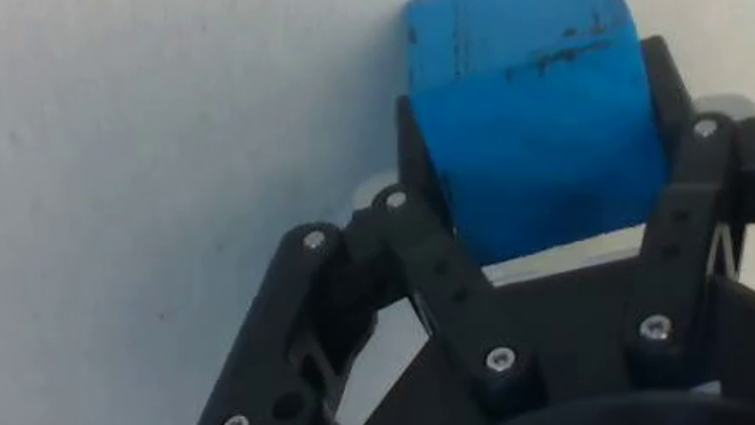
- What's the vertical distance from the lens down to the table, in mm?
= 250
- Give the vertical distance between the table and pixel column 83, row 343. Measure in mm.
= 0
